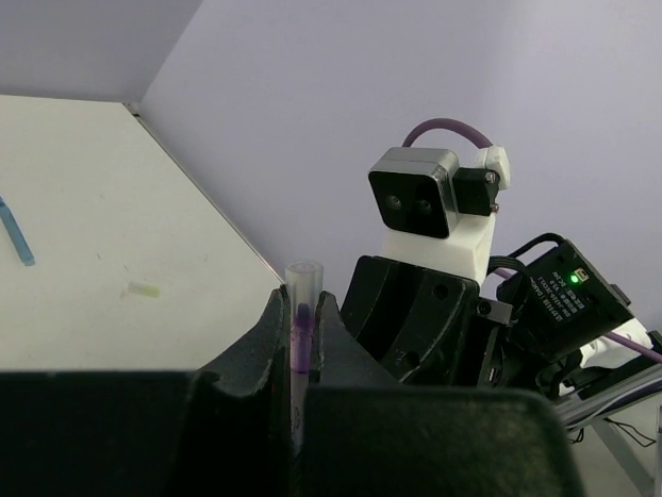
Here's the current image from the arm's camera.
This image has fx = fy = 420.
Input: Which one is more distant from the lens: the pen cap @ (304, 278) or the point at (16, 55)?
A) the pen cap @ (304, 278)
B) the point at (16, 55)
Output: B) the point at (16, 55)
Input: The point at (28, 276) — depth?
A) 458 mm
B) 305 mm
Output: A) 458 mm
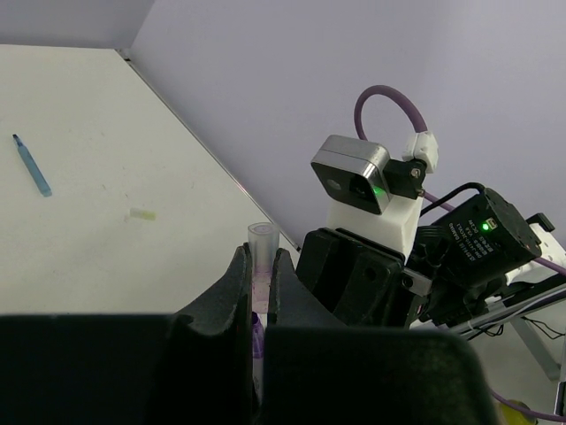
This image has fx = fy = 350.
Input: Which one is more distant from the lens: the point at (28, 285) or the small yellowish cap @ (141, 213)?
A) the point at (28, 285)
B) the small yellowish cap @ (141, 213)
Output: B) the small yellowish cap @ (141, 213)
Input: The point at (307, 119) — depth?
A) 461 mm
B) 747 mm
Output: B) 747 mm
